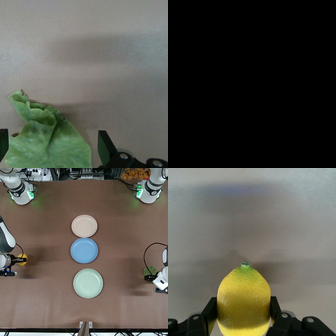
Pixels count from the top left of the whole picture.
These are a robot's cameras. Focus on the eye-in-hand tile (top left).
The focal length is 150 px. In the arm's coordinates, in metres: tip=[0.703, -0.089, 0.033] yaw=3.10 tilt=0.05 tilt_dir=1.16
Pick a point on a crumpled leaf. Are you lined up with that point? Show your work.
Crumpled leaf: at (48, 145)
Going straight down, the gripper lands at: (54, 129)
Offset right in the picture ≈ -0.010 m
Offset up in the picture ≈ -0.026 m
Picture right, in the arm's axes = (cos(yaw), sin(yaw)) = (cos(3.10), sin(3.10)) = (-0.999, 0.042)
Picture up, in the arm's axes = (-sin(yaw), cos(yaw)) = (-0.042, -0.999)
Move = offset right × picture right + offset up × picture up = -0.010 × (-0.999, 0.042) + (-0.026) × (-0.042, -0.999) = (0.011, 0.026) m
Goal = tip + move = (0.703, -0.089) + (0.011, 0.026) = (0.714, -0.063) m
Length of the move = √(0.011² + 0.026²) = 0.028 m
Lined up (within 0.02 m)? 0.028 ≥ 0.02, so no
